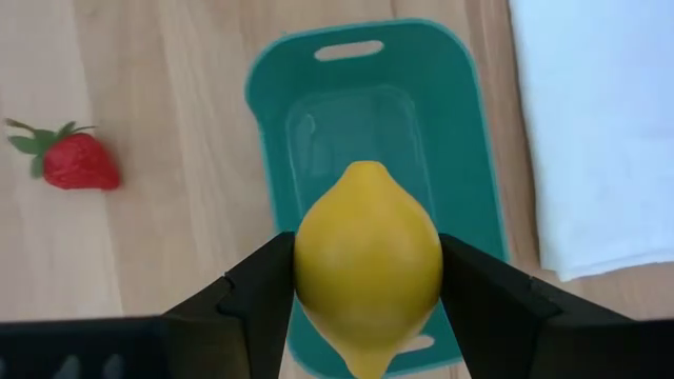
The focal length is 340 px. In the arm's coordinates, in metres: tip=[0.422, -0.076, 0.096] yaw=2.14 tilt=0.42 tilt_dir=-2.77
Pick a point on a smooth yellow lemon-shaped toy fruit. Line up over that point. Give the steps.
Smooth yellow lemon-shaped toy fruit: at (369, 252)
Going straight down, the gripper lands at: (371, 252)
Gap right in the image: about -0.006 m
Gap up in the image: about 0.002 m
Image right, in the arm's axes = (cos(yaw), sin(yaw)) = (cos(2.14), sin(2.14)) = (-0.539, 0.842)
Image up, in the arm's axes = (-sin(yaw), cos(yaw)) = (-0.842, -0.539)
Move = gap right * image right + gap up * image up = -0.006 * (-0.539, 0.842) + 0.002 * (-0.842, -0.539) = (0.002, -0.006) m
New position = tip + move = (0.422, -0.076) + (0.002, -0.006) = (0.424, -0.082) m
Distance to move = sqrt(0.002^2 + (-0.006)^2) = 0.006 m
Already lined up (within 0.02 m)? 0.006 < 0.02, so yes
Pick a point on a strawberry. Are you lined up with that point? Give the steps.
Strawberry: at (74, 163)
Going straight down, the gripper lands at: (371, 252)
Gap right in the image: about -0.141 m
Gap up in the image: about 0.039 m
Image right, in the arm's axes = (cos(yaw), sin(yaw)) = (cos(2.14), sin(2.14)) = (-0.539, 0.842)
Image up, in the arm's axes = (-sin(yaw), cos(yaw)) = (-0.842, -0.539)
Move = gap right * image right + gap up * image up = -0.141 * (-0.539, 0.842) + 0.039 * (-0.842, -0.539) = (0.043, -0.140) m
New position = tip + move = (0.422, -0.076) + (0.043, -0.140) = (0.465, -0.216) m
Distance to move = sqrt(0.043^2 + (-0.140)^2) = 0.146 m
Lined up (within 0.02 m)? 0.146 >= 0.02, so no
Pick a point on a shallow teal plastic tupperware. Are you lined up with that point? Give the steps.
Shallow teal plastic tupperware: at (382, 105)
Going straight down, the gripper lands at: (371, 252)
Gap right in the image: about 0.024 m
Gap up in the image: about 0.078 m
Image right, in the arm's axes = (cos(yaw), sin(yaw)) = (cos(2.14), sin(2.14)) = (-0.539, 0.842)
Image up, in the arm's axes = (-sin(yaw), cos(yaw)) = (-0.842, -0.539)
Move = gap right * image right + gap up * image up = 0.024 * (-0.539, 0.842) + 0.078 * (-0.842, -0.539) = (-0.079, -0.022) m
New position = tip + move = (0.422, -0.076) + (-0.079, -0.022) = (0.343, -0.098) m
Distance to move = sqrt((-0.079)^2 + (-0.022)^2) = 0.082 m
Lined up (within 0.02 m)? 0.082 >= 0.02, so no
